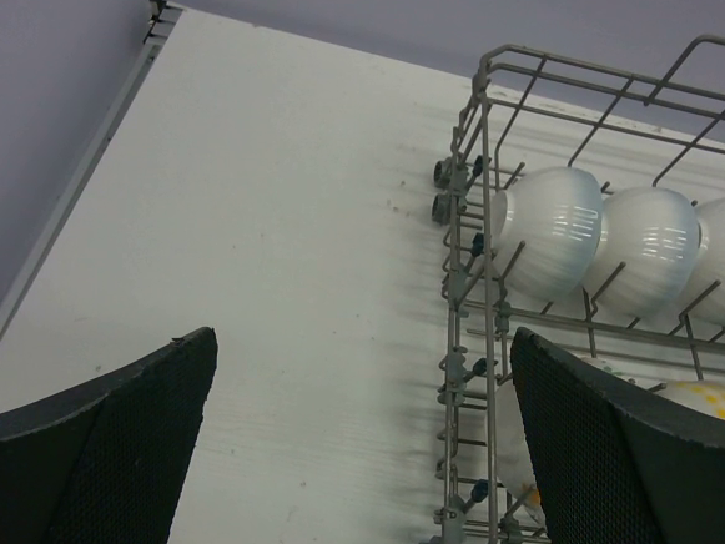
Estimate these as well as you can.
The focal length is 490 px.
Between the surface at column 532, row 320 and the surface at column 633, row 493, the more distant from the lens is the surface at column 532, row 320.
Comparing the surface at column 481, row 44 and the surface at column 567, row 424, the smaller distance from the camera belongs to the surface at column 567, row 424.
Seen from the camera, of the surface at column 528, row 152 and the surface at column 18, row 542 the further one is the surface at column 528, row 152.
In the real scene, the surface at column 528, row 152 and the surface at column 18, row 542 are separated by six hundred eleven millimetres, point to point.
The image puts the surface at column 186, row 458 at a depth of one hundred twenty-two millimetres.
